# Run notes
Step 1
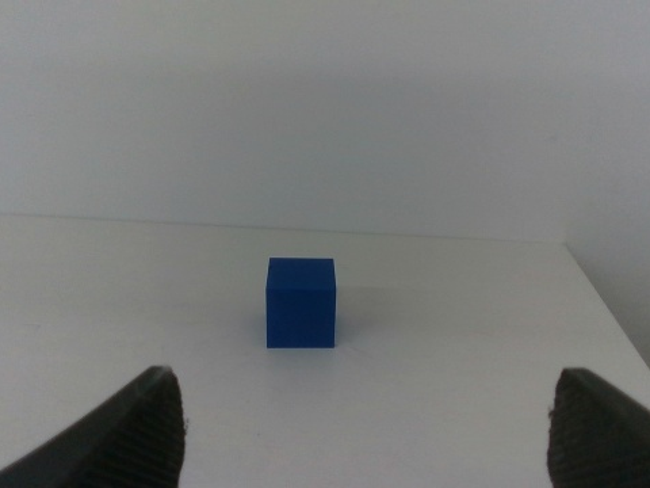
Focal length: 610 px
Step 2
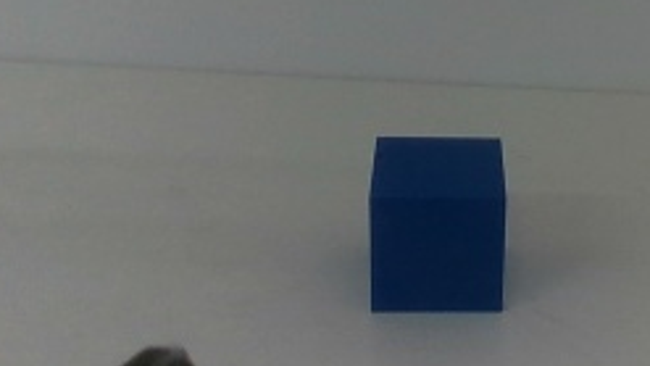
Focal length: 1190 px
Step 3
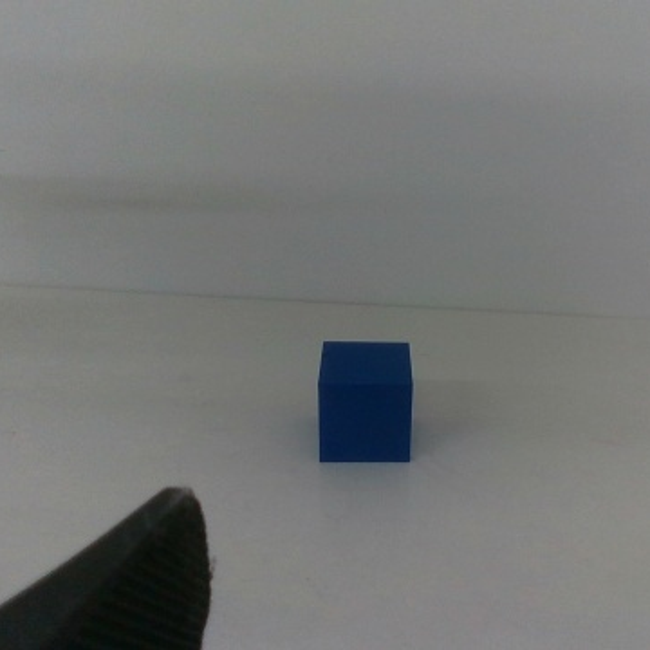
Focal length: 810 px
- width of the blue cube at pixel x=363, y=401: 5.0 cm.
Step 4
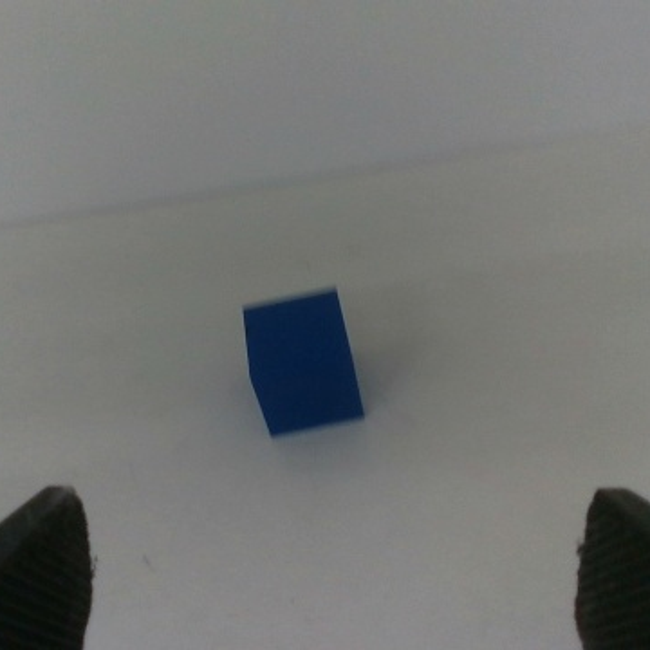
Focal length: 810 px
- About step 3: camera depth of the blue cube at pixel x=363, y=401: 43.5 cm.
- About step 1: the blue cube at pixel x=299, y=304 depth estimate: 43.5 cm.
